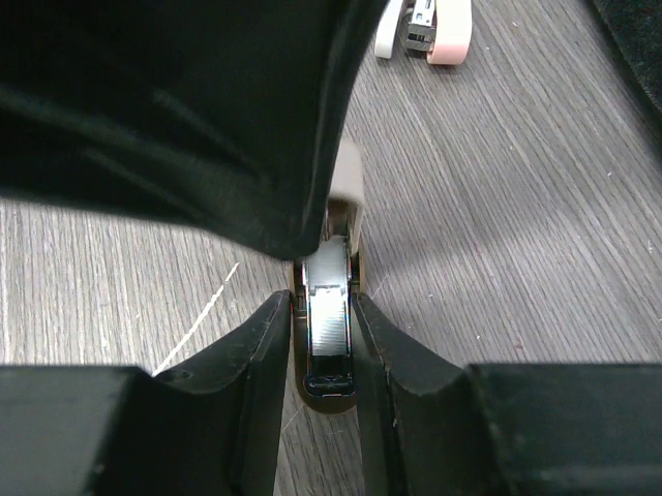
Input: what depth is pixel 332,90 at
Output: Estimated at 5.5 cm.
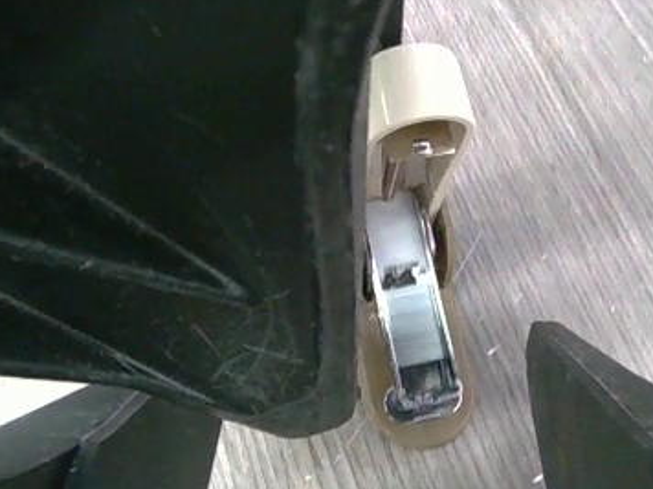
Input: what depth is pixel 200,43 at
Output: Estimated at 4.9 cm.
